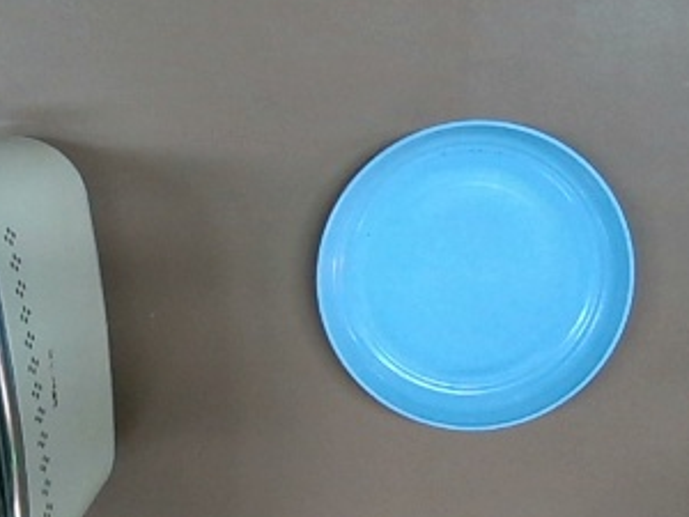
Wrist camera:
I'm curious how wide the blue plate near column 474, row 247 is. I need it in millimetres. A rough figure will do. Answer in JSON.

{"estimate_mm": 198}

What is the depth value of the blue plate near column 474, row 247, in millimetres? A rough figure will do. Answer in JSON.

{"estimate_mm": 571}

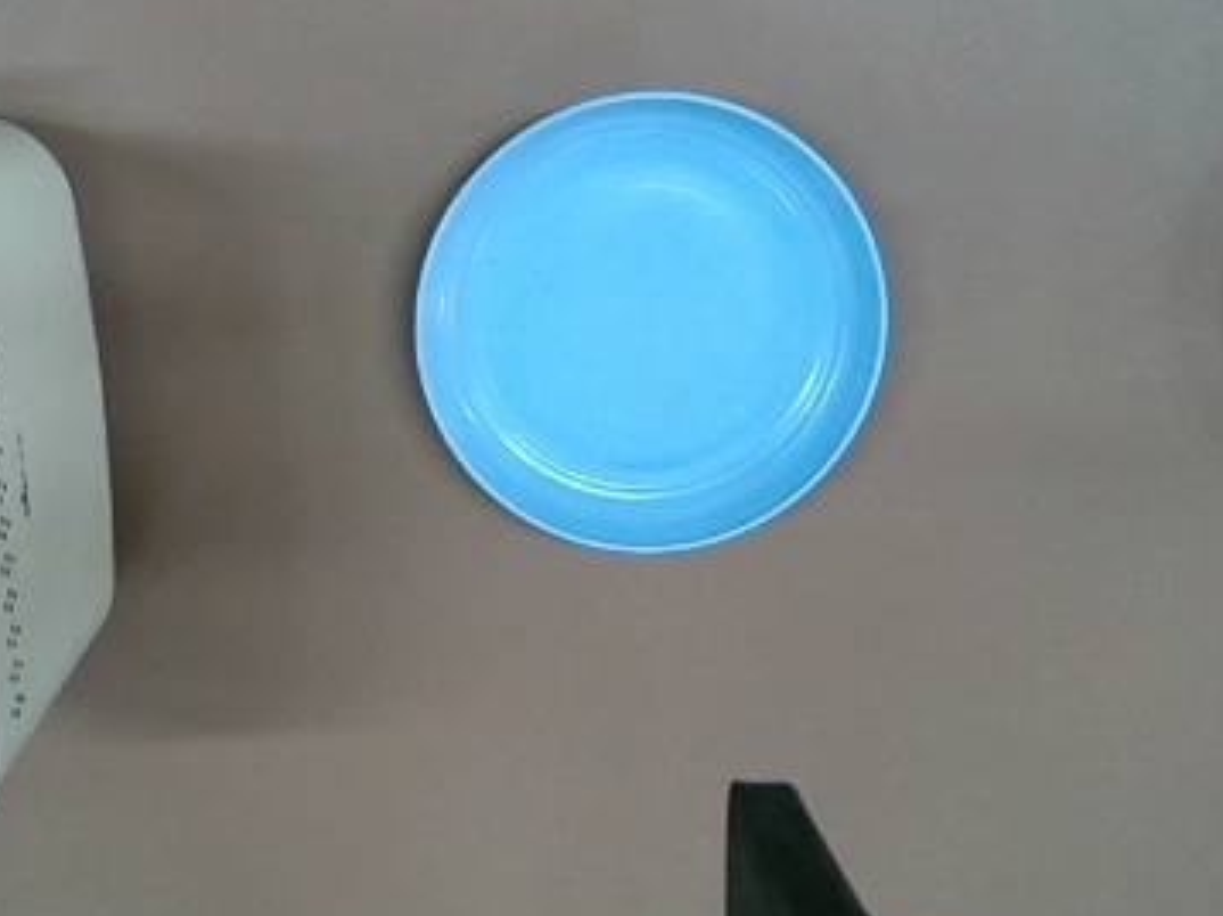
What is the depth value of the blue plate near column 647, row 288, in millimetres? A rough figure will do. Answer in JSON.

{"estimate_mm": 572}

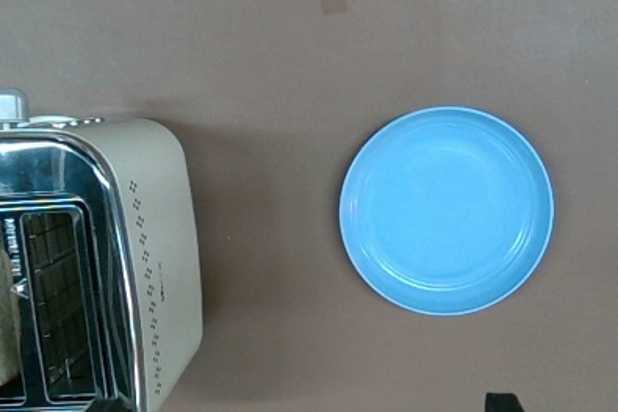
What is the depth value of the blue plate near column 445, row 202, in millimetres? A rough figure will do. Answer in JSON.

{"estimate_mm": 579}

